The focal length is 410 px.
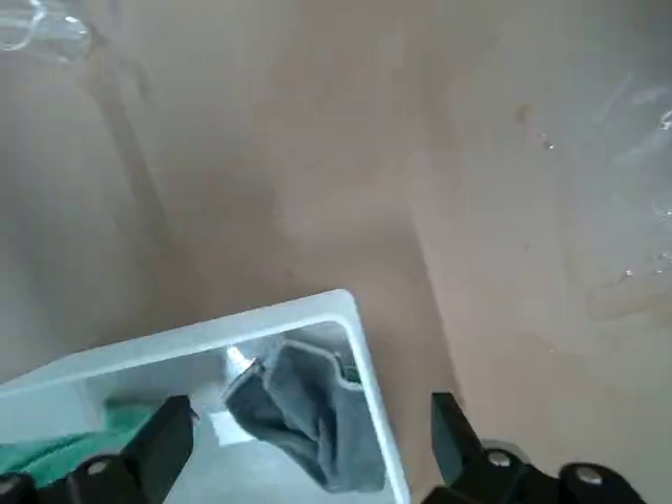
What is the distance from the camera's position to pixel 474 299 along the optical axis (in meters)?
0.354

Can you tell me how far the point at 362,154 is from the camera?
0.337 meters

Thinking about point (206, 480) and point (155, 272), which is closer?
point (155, 272)

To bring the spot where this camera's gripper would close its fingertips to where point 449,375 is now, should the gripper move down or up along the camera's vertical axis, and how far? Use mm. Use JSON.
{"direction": "down", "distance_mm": 57}

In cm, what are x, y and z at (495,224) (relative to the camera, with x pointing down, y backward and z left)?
(-2.5, -33.8, -13.1)

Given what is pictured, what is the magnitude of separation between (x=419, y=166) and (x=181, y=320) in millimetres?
260

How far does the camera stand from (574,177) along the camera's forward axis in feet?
1.065

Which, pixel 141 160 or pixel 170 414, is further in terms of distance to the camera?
pixel 141 160

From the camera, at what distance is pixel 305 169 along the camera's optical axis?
344 mm

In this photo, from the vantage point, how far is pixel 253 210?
1.166ft

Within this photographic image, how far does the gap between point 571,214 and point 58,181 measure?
0.449 m

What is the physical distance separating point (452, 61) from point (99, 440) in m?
0.435

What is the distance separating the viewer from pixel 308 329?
36.9 cm

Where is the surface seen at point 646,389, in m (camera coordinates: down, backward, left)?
(0.120, -0.356, -0.272)

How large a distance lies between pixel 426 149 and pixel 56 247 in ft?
1.153

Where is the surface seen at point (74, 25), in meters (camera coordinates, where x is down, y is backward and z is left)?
(-0.190, -0.336, 0.219)

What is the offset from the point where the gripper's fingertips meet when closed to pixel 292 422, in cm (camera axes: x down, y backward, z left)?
(9.7, -20.7, 3.2)

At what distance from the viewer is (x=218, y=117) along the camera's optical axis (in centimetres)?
34.1

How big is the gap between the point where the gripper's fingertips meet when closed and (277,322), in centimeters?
13.6

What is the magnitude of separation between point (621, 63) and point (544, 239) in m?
0.142

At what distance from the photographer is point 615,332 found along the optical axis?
0.348 m

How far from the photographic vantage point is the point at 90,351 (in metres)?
0.388

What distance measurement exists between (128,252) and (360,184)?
0.223 meters

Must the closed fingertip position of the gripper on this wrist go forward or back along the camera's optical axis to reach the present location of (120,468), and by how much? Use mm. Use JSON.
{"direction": "back", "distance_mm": 60}

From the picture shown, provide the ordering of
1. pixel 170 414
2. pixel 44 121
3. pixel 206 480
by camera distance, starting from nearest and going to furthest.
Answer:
pixel 170 414
pixel 44 121
pixel 206 480

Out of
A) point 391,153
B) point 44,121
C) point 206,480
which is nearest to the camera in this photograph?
point 391,153

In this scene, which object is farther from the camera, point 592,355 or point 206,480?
point 206,480
